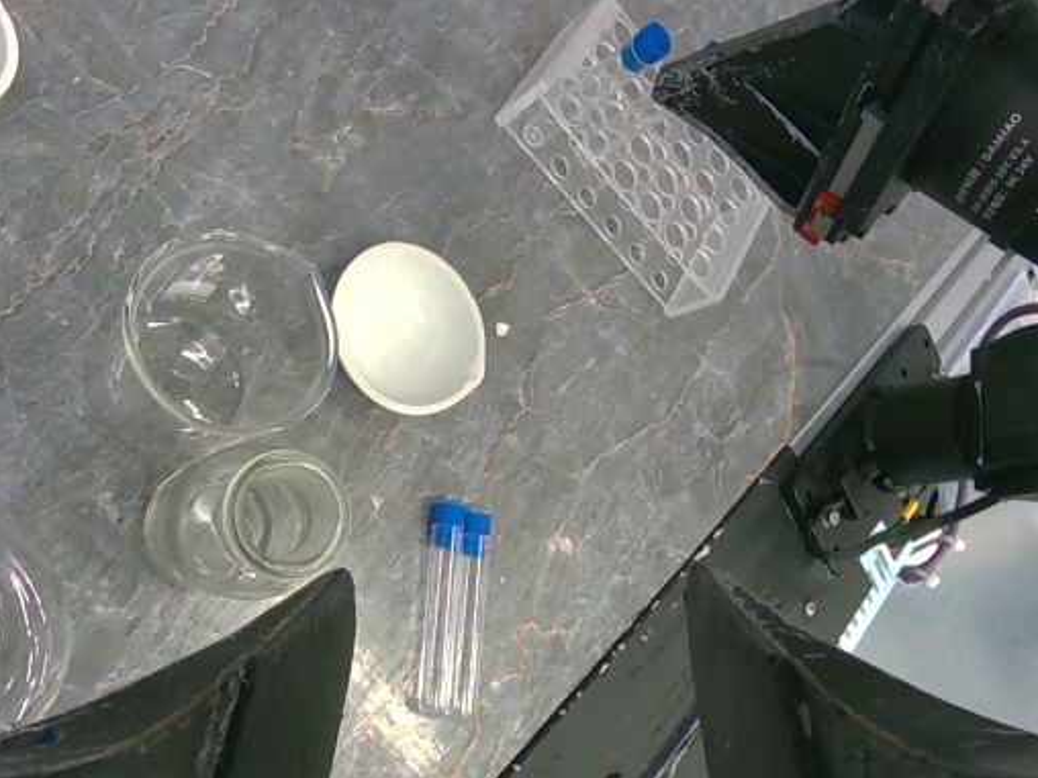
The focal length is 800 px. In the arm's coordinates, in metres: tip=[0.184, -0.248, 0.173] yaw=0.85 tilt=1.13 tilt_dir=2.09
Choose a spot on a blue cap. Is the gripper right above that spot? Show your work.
Blue cap: at (650, 45)
Spot straight below the gripper: (260, 597)
Offset right in the picture ≈ 0.110 m
Offset up in the picture ≈ 0.208 m
Picture right, in the arm's axes = (cos(yaw), sin(yaw)) = (cos(0.85), sin(0.85)) = (0.660, 0.751)
Picture up, in the arm's axes = (-sin(yaw), cos(yaw)) = (-0.751, 0.660)
Move = offset right × picture right + offset up × picture up = 0.110 × (0.660, 0.751) + 0.208 × (-0.751, 0.660) = (-0.084, 0.220) m
Target = tip + move = (0.184, -0.248) + (-0.084, 0.220) = (0.100, -0.028) m
Length of the move = √((-0.084)² + 0.220²) = 0.235 m
Lined up (within 0.02 m)? 0.235 ≥ 0.02, so no
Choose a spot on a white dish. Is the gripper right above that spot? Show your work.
White dish: at (409, 327)
Spot straight below the gripper: (260, 597)
Offset right in the picture ≈ 0.046 m
Offset up in the picture ≈ 0.103 m
Picture right, in the arm's axes = (cos(yaw), sin(yaw)) = (cos(0.85), sin(0.85)) = (0.660, 0.751)
Picture up, in the arm's axes = (-sin(yaw), cos(yaw)) = (-0.751, 0.660)
Move = offset right × picture right + offset up × picture up = 0.046 × (0.660, 0.751) + 0.103 × (-0.751, 0.660) = (-0.047, 0.103) m
Target = tip + move = (0.184, -0.248) + (-0.047, 0.103) = (0.137, -0.145) m
Length of the move = √((-0.047)² + 0.103²) = 0.113 m
Lined up (within 0.02 m)? 0.113 ≥ 0.02, so no
